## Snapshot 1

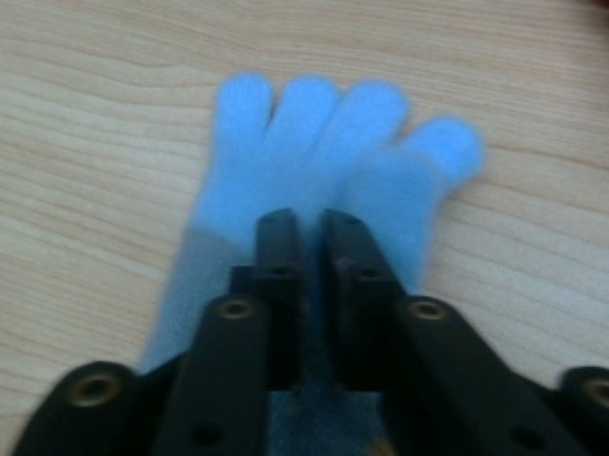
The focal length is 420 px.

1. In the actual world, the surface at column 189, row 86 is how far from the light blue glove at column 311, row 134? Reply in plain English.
Roughly 6.3 cm.
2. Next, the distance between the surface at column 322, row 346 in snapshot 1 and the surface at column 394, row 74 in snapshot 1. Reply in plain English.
About 10.3 cm.
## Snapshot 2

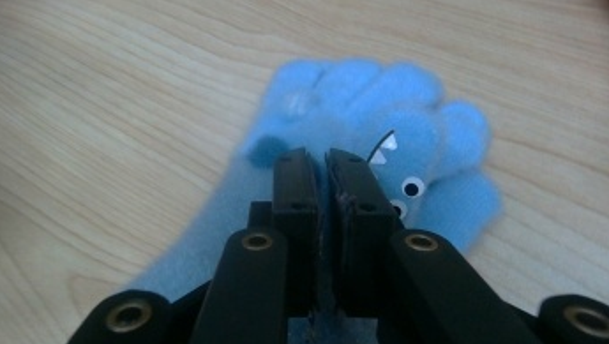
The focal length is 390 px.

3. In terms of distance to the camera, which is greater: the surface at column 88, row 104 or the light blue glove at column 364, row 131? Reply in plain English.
The surface at column 88, row 104 is further.
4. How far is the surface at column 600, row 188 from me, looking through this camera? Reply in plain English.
It's roughly 13.2 cm from the lens.
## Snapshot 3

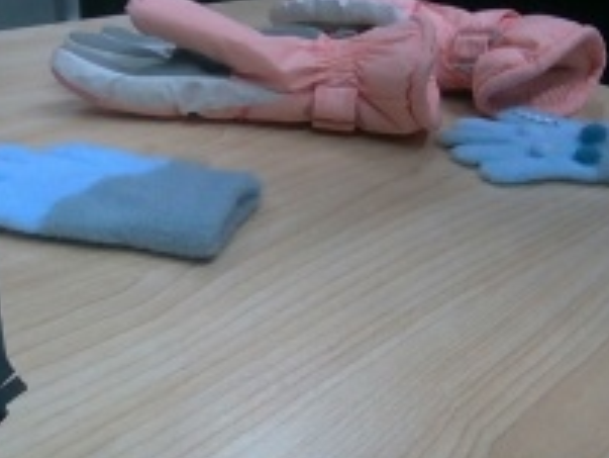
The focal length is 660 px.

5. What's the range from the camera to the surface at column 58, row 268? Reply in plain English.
Maybe 22.6 cm.
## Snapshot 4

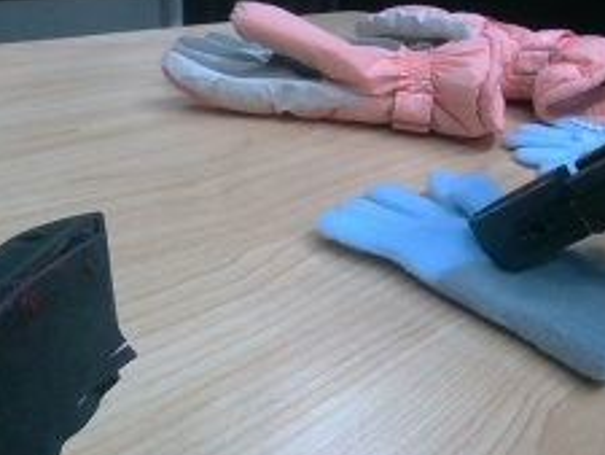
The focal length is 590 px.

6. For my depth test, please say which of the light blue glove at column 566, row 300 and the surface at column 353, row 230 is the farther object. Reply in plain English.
My answer is the surface at column 353, row 230.
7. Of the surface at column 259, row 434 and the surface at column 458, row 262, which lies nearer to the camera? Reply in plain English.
The surface at column 259, row 434 is the nearer one.
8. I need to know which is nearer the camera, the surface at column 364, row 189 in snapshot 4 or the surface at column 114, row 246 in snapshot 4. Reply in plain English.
The surface at column 114, row 246 in snapshot 4 is closer to the camera.
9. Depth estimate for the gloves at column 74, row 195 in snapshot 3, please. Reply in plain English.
About 24.9 cm from the camera.
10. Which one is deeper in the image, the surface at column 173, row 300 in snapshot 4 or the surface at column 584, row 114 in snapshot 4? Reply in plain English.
That would be the surface at column 584, row 114 in snapshot 4.
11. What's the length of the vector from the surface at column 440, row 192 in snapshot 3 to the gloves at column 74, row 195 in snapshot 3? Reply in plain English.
approx 16.1 cm
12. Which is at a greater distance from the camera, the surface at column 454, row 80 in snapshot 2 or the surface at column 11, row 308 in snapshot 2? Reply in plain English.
Looks like the surface at column 454, row 80 in snapshot 2.
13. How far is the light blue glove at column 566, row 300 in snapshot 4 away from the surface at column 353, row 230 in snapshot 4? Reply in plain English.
It's about 8.5 cm.
